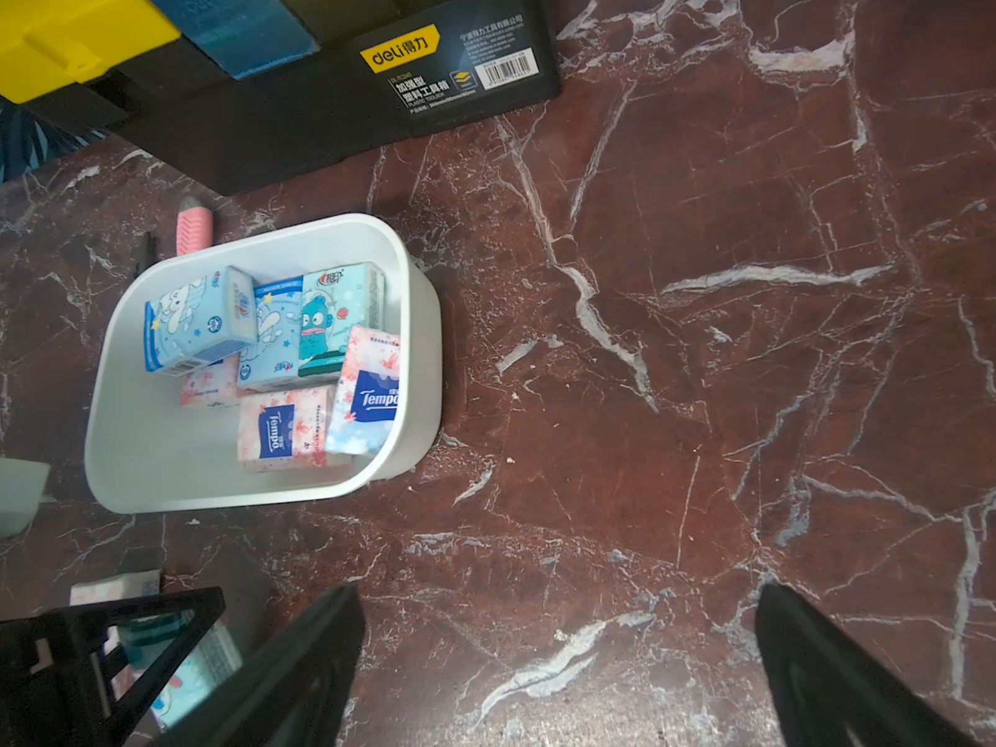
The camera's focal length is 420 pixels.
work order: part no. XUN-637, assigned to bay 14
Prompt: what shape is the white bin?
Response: it's a rectangle with rounded corners.

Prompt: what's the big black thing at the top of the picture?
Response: a deli toolbox

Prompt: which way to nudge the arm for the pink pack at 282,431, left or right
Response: left

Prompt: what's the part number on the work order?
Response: XUN-637

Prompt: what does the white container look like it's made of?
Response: it looks like it's made of smooth plastic.

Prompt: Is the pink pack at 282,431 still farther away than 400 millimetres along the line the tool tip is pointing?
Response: no

